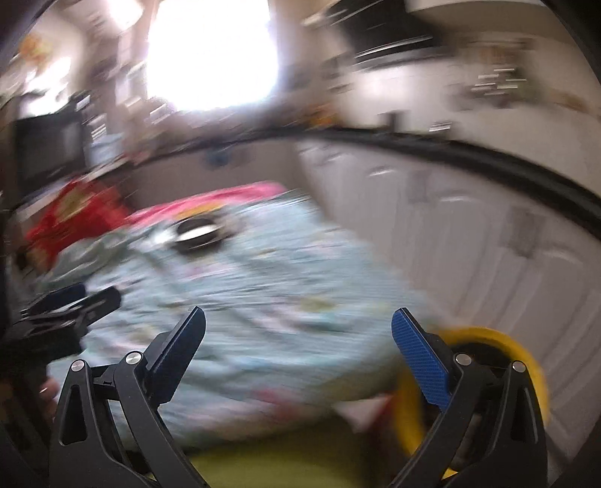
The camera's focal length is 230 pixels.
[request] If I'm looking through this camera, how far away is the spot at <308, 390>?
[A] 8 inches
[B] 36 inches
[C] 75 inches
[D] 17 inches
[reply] A
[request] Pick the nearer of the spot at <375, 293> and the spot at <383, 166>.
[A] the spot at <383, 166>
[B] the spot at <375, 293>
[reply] B
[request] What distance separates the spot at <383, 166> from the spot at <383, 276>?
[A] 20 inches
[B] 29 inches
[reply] B
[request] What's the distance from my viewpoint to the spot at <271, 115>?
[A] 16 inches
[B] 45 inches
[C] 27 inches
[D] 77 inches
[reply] D
